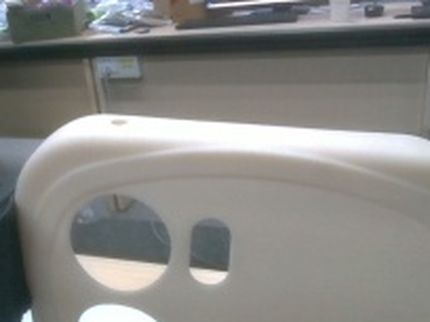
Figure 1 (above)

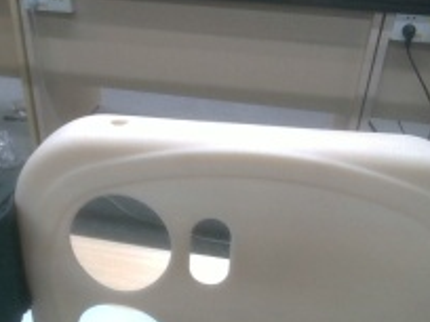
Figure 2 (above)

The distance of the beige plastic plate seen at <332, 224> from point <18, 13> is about 1.71 m.
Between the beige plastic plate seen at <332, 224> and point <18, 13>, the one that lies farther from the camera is point <18, 13>.
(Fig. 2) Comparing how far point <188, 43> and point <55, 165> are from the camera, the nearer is point <55, 165>.
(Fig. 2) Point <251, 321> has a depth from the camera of 0.08 m.
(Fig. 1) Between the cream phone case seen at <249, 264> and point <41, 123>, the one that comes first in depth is the cream phone case seen at <249, 264>.
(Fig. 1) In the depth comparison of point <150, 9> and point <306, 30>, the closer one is point <306, 30>.
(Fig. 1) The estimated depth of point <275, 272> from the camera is 0.08 m.
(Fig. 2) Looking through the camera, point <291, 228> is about 0.08 m away.
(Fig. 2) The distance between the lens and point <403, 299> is 0.08 m.
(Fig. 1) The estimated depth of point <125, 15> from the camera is 1.88 m.
